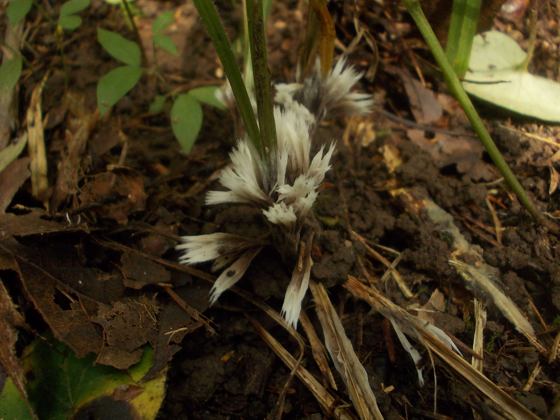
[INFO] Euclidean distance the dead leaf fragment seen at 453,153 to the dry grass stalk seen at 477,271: 3 cm
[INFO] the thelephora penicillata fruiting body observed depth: 9 cm
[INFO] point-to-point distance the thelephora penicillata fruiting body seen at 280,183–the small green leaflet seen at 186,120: 4 cm
